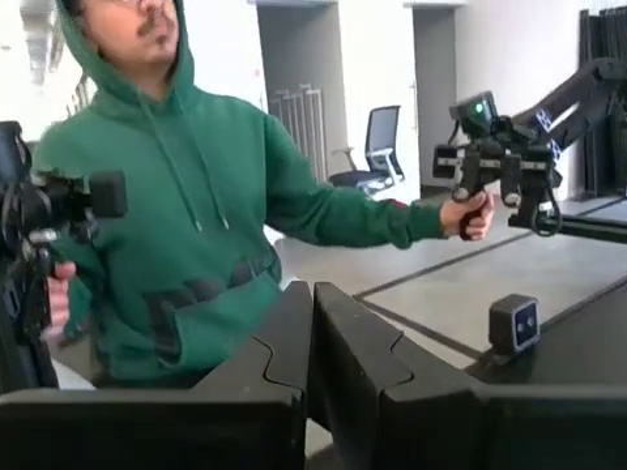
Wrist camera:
Operator: Identify the one closer to the camera: the point at 244,451 or the point at 180,334.
Robot: point at 244,451
Operator: Which of the green hoodie at 190,196 and the point at 604,229 is at the front, depth-wise?
Robot: green hoodie at 190,196
Operator: Now determine: the point at 114,81 or the point at 506,302, which is farther from the camera?
Robot: point at 114,81
Operator: I'd like the distance from the camera to the point at 204,203. (in cm) No need to be exact. Leave out the unit.
Robot: 61
Operator: What's the camera's distance to the point at 297,223? (in cm) No need to be exact. Leave out the unit.
Robot: 78
